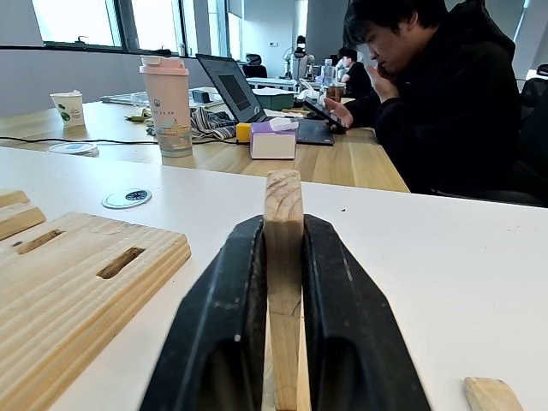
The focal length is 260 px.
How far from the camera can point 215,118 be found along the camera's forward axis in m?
0.721

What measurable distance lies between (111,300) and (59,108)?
806 mm

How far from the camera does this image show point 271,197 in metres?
0.089

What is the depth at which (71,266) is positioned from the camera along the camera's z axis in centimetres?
18.8

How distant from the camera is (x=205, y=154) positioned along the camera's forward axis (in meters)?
0.553

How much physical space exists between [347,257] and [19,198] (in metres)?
0.360

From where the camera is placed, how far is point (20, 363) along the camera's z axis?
128 millimetres

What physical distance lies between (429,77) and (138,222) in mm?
808

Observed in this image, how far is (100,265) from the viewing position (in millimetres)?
190

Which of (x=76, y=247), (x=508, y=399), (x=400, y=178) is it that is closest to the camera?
(x=508, y=399)

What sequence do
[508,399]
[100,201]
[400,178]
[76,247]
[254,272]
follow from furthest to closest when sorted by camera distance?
1. [400,178]
2. [100,201]
3. [76,247]
4. [508,399]
5. [254,272]

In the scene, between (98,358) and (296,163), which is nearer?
(98,358)

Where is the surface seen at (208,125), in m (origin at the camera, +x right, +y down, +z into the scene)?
(-0.186, -0.236, 0.686)

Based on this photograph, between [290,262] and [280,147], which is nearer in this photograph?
[290,262]

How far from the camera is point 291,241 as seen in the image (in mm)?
82

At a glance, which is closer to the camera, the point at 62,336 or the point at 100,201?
the point at 62,336

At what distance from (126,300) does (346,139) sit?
28.10 inches

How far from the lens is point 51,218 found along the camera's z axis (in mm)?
274

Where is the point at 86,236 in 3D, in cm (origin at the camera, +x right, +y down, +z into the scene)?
(-16.2, 1.8, 21.9)

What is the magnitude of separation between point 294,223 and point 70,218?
25.7 centimetres

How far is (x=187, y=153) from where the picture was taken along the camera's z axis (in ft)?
1.796

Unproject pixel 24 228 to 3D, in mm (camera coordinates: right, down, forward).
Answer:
(-248, 13, 251)

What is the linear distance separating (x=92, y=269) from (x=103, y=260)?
10 mm
